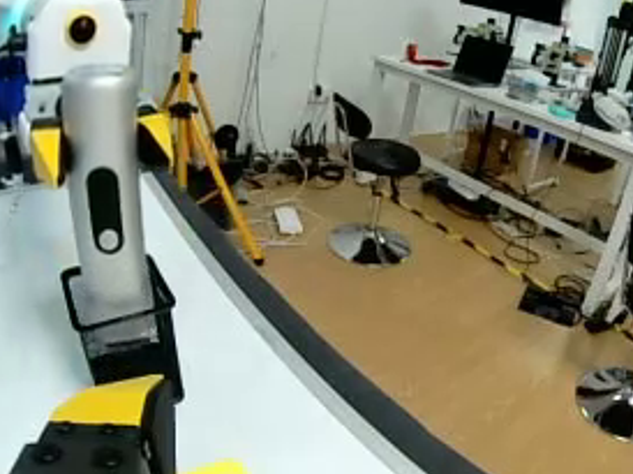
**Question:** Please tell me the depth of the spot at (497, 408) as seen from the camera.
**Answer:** 137 cm from the camera.

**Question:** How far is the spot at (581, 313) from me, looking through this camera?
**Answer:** The spot at (581, 313) sits about 176 cm away.

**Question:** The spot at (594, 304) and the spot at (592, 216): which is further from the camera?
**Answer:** That's the spot at (592, 216).

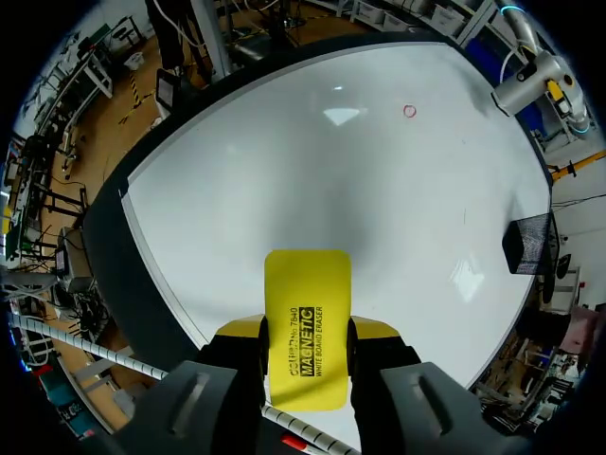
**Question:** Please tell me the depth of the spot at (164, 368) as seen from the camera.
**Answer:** 16 cm from the camera.

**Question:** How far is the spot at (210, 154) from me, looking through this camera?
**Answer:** The spot at (210, 154) sits about 19 cm away.

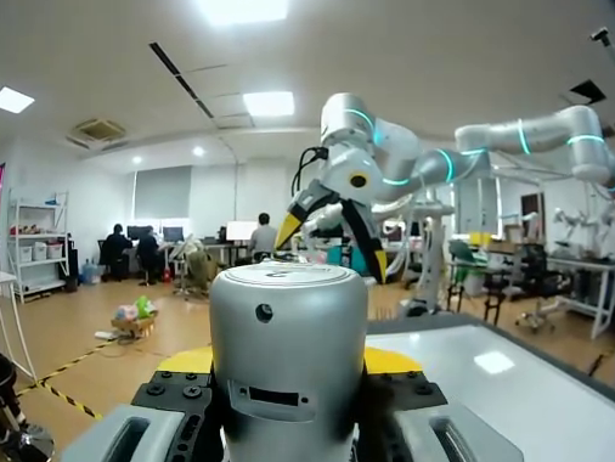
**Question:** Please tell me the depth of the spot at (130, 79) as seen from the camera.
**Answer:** 190 cm from the camera.

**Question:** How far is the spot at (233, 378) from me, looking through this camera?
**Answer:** The spot at (233, 378) sits about 7 cm away.

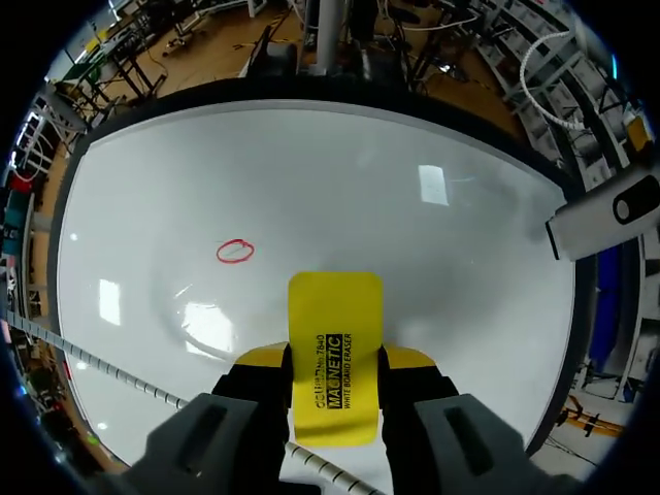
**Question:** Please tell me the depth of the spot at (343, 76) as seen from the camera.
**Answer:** 19 cm from the camera.

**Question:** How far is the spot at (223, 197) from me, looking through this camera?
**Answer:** The spot at (223, 197) sits about 16 cm away.

